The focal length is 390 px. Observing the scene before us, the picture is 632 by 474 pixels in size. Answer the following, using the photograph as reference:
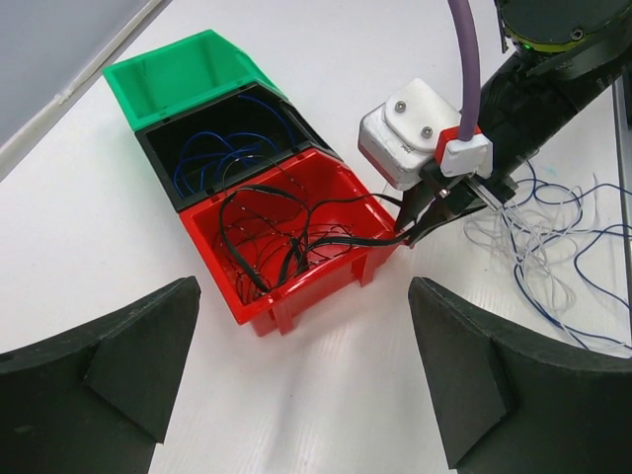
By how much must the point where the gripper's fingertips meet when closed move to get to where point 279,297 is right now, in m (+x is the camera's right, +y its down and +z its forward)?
(-0.023, 0.025, 0.142)

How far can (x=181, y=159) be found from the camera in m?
0.434

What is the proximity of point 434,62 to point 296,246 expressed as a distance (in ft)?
1.200

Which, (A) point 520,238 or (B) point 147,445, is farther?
(A) point 520,238

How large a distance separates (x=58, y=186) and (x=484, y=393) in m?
0.514

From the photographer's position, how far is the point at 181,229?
420 mm

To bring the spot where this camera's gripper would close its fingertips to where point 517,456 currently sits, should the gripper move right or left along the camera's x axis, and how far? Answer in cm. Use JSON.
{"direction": "right", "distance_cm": 4.4}

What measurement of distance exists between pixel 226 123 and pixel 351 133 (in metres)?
0.154

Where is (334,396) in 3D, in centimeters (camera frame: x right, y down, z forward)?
(1.3, 13.2, 33.0)

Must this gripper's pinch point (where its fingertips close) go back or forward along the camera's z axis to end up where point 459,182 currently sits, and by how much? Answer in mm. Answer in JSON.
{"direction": "forward", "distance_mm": 84}

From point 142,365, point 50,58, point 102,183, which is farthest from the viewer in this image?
point 50,58

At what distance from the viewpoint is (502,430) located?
0.077 metres

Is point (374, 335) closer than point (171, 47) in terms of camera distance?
Yes

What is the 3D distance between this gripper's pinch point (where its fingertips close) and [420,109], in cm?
11.1

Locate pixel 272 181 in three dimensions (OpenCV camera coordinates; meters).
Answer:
(-0.043, -0.056, 0.354)

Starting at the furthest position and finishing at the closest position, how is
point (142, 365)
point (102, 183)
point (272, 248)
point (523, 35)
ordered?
point (102, 183)
point (272, 248)
point (523, 35)
point (142, 365)

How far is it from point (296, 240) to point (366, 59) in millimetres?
330

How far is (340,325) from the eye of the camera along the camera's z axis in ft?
1.189

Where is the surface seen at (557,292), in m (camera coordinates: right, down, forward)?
(0.233, 0.049, 0.373)

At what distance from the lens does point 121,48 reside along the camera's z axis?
595mm

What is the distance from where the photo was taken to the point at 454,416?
0.105m

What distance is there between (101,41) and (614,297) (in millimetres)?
759

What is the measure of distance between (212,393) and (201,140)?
10.59 inches

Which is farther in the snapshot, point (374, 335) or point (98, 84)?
point (98, 84)

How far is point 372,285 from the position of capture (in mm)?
382

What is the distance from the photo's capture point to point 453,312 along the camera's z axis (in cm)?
10.5

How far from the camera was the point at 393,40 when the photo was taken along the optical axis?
1.919 feet
